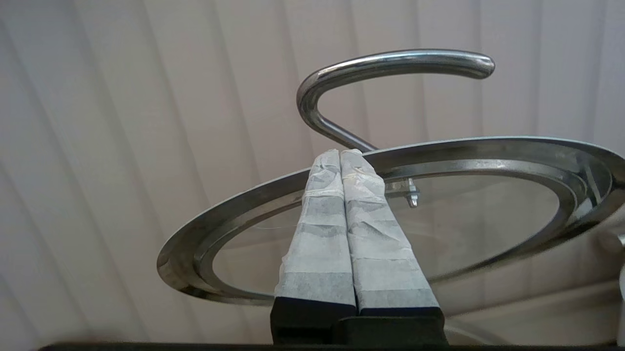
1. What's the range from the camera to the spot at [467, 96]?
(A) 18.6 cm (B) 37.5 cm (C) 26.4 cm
B
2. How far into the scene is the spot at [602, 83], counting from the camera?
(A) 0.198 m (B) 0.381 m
B
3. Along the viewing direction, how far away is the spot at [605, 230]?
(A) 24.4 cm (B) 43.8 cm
B
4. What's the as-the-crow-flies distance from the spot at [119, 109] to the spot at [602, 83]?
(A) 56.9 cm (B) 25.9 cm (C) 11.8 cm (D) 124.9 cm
A
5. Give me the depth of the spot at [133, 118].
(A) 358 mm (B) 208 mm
A
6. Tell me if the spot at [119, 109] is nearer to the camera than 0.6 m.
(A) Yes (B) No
A
